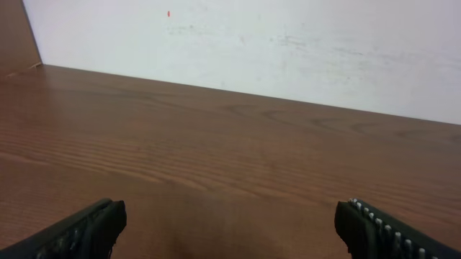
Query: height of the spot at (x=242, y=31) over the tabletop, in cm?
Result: 15.0
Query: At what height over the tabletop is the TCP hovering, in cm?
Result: 16.6
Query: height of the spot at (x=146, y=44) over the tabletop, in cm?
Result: 9.1
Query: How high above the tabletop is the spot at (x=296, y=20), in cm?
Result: 18.8
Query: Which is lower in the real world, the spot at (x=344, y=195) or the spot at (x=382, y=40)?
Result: spot at (x=344, y=195)
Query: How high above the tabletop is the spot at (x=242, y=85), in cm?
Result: 2.1
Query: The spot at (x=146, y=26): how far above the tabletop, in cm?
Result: 13.2
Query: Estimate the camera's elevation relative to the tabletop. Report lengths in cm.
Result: 24.6
